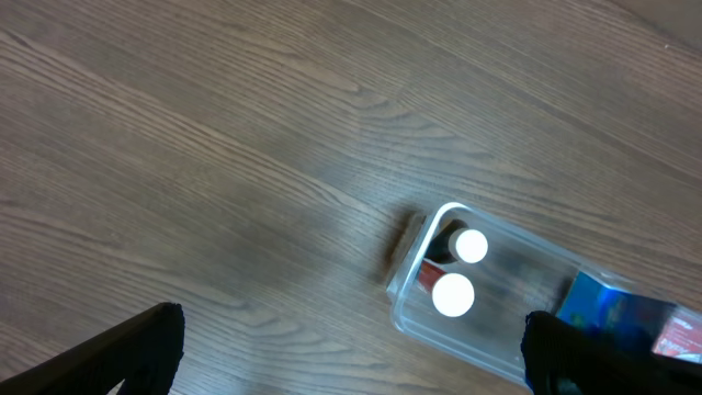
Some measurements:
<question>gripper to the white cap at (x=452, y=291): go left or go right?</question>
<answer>I'd say right.</answer>
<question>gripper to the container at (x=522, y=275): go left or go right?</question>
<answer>I'd say right.</answer>
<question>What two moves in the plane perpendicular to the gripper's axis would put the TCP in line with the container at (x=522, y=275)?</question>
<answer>In the gripper frame, pointing the fingers straight at the container at (x=522, y=275) calls for a shift of 8.3 inches to the right and 8.2 inches down.</answer>
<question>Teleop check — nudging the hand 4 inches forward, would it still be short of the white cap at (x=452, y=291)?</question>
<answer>Yes</answer>
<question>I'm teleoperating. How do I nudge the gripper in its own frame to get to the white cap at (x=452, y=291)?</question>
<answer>Move 3.1 inches to the right, 4.7 inches down and 6.0 inches forward.</answer>
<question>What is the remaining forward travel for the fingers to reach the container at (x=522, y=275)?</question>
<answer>Estimated 11.1 inches.</answer>
